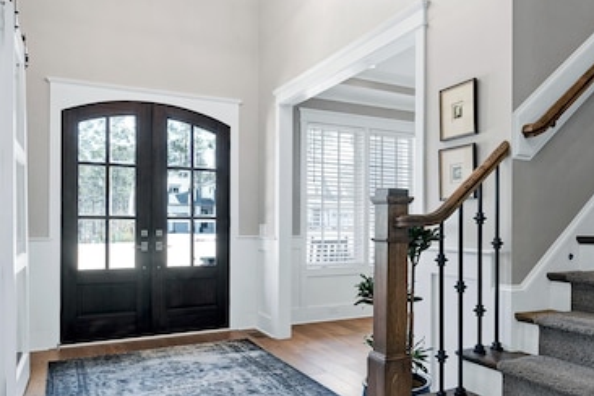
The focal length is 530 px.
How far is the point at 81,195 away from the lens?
553 centimetres

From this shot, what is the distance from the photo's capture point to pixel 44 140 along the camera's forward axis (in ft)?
17.8

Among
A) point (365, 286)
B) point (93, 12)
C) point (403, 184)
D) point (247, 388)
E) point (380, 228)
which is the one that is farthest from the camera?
point (403, 184)

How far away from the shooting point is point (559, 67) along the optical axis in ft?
8.86

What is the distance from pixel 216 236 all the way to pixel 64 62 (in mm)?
2184

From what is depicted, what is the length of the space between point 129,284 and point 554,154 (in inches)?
171

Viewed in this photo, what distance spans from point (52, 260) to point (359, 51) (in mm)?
3491

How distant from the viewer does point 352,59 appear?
13.3 feet

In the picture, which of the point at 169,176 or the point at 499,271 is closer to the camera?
the point at 499,271

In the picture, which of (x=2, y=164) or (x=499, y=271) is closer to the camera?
(x=499, y=271)

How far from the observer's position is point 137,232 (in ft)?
18.5

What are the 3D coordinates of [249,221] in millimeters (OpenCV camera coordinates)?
(-504, 273, 6067)

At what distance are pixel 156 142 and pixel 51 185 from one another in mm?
1040

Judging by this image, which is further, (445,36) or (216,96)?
(216,96)

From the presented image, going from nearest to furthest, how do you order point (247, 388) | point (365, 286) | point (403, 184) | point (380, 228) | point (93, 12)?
1. point (380, 228)
2. point (365, 286)
3. point (247, 388)
4. point (93, 12)
5. point (403, 184)

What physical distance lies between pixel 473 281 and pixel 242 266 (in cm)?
361

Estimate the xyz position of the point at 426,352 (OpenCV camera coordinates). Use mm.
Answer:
(759, 911, 3006)

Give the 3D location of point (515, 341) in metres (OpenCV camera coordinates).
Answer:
(1.09, 0.72, 2.50)

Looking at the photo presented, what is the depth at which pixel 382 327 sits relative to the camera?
7.91ft

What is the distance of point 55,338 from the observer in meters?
5.31

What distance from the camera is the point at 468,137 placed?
2859 millimetres

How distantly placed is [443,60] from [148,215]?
3.63m

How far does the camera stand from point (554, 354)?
231 cm
